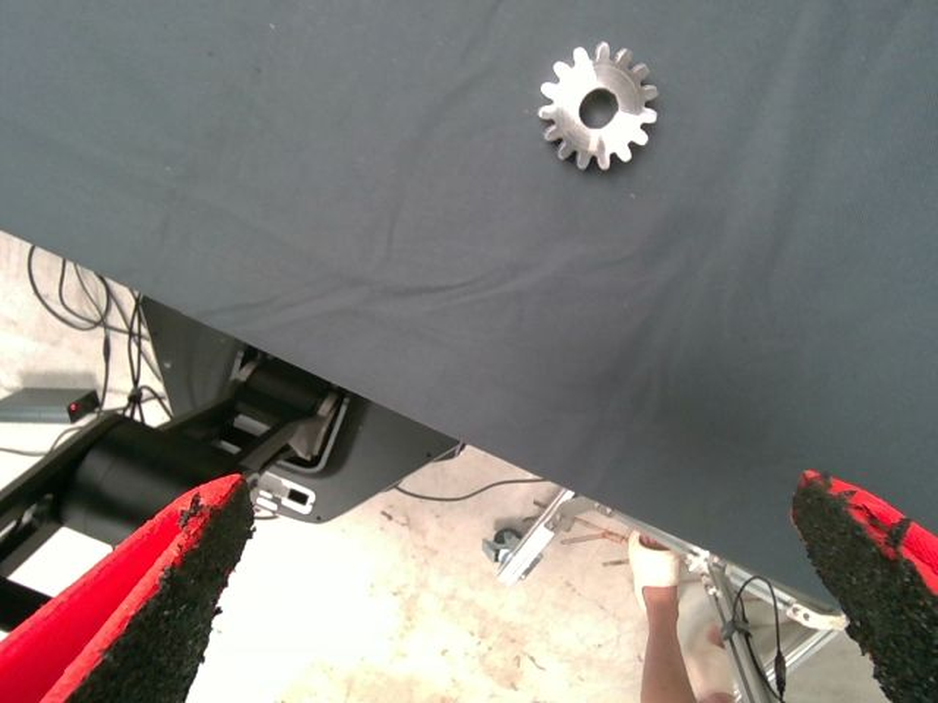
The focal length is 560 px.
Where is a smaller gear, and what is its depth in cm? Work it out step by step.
Position in the image: (607, 76)
Edges: (549, 141), (647, 72)
Apparent size = √((647 − 549)² + (141 − 72)²) = 120 px
Physical size ≈ 5.2 cm
Depth = focal length × physical size / apparent size = 560 × 5.2 / 120 = 24.3 cm
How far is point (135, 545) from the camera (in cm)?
7.6
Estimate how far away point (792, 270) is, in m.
0.285
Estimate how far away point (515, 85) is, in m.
0.268
